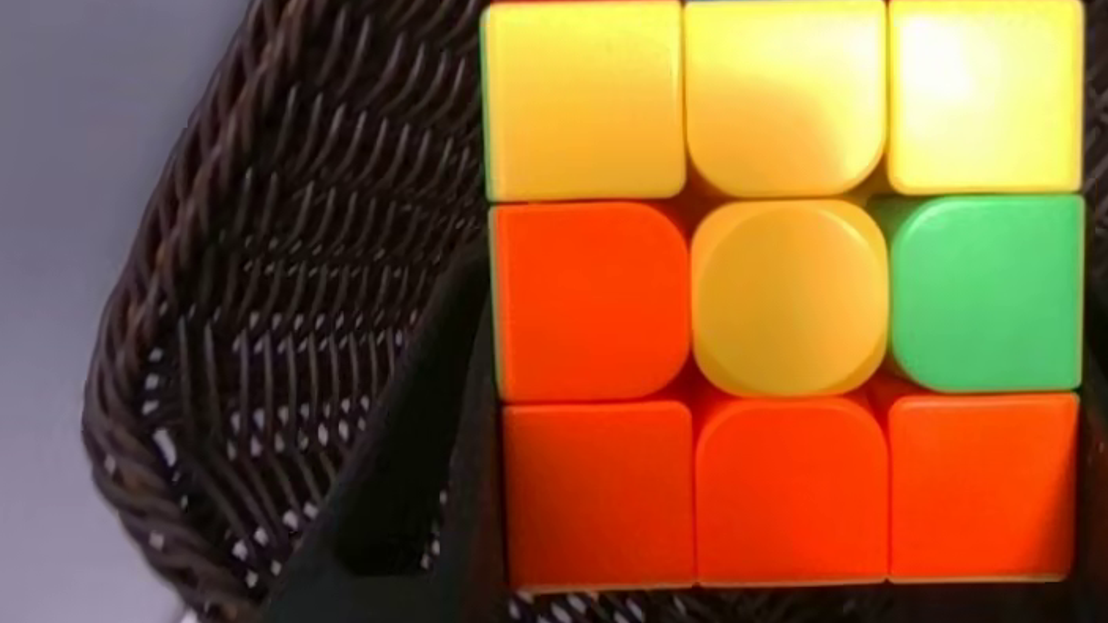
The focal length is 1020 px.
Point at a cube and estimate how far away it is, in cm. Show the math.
Location: (787, 292)
Endpoints: (689, 298), (889, 298)
Apparent size = 889 - 689 = 200 px
Physical size ~ 2.1 cm
Depth = focal length * physical size / apparent size = 1020 * 2.1 / 200 = 10.7 cm
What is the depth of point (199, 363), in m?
0.228
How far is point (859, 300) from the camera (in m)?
0.105
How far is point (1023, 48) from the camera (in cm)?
10.2
